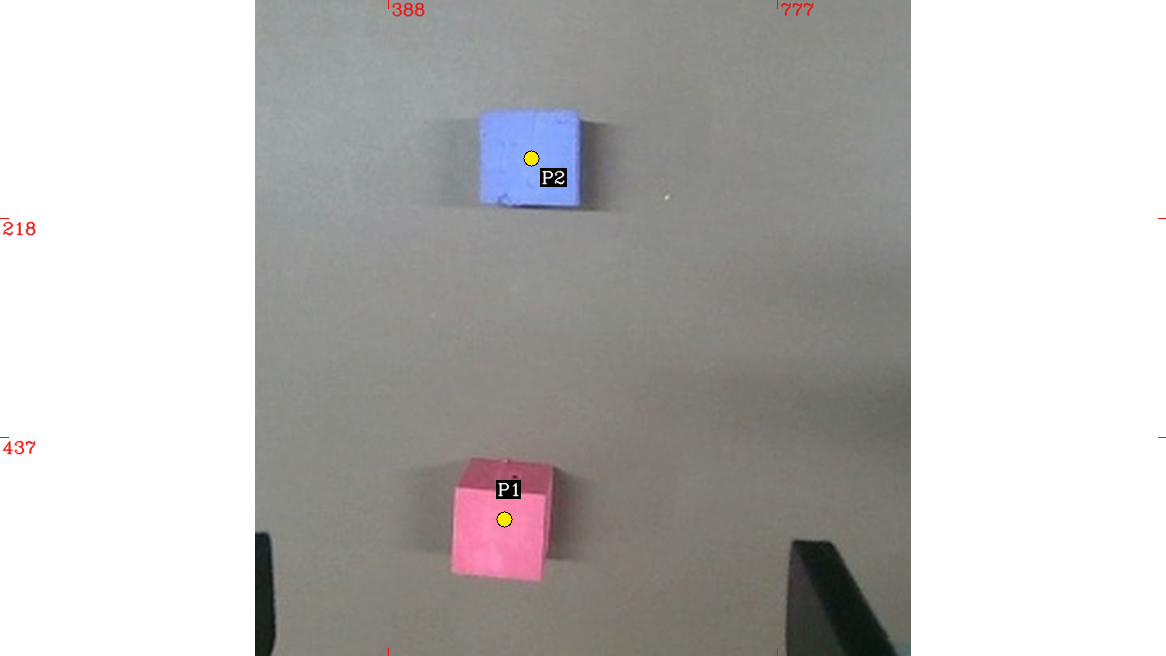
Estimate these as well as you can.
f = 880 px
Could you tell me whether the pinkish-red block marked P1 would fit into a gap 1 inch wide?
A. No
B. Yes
A. No
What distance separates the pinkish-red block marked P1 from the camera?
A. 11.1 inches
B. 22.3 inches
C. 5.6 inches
B. 22.3 inches
